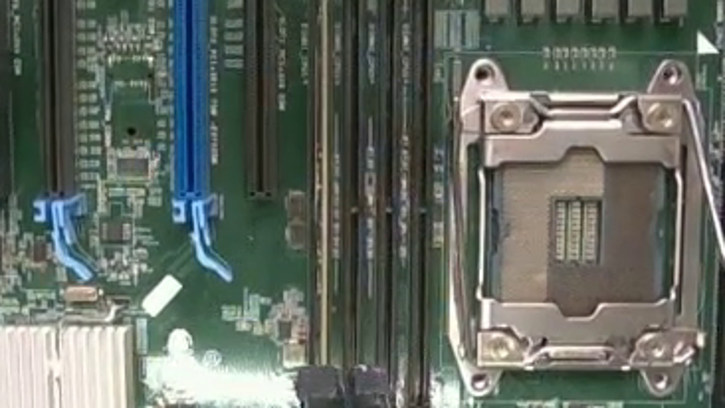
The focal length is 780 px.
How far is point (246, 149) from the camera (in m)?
0.238
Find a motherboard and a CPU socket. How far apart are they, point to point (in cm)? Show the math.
Motherboard: pixel (454, 74), depth: about 23.7 cm
CPU socket: pixel (577, 187), depth: about 23.6 cm
Offset across the image: about 5.0 cm
Depth offset = 23.7 - 23.6 = 0.1 cm
Straight-line distance = sqrt(offset across the image^2 + depth offset^2) = sqrt(5.0^2 + 0.1^2) = 5.0 cm
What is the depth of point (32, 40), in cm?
24.1
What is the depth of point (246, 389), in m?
0.246
